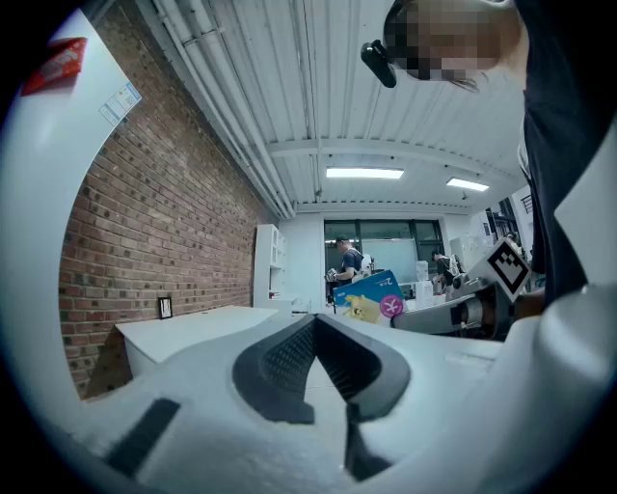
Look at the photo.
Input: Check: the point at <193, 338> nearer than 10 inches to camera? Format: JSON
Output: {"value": false}
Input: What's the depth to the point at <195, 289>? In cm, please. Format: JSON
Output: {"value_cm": 104.0}
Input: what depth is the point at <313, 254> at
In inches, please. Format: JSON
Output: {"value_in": 130.9}
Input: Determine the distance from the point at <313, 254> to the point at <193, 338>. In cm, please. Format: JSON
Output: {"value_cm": 286.0}
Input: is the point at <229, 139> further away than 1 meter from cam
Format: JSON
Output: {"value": true}
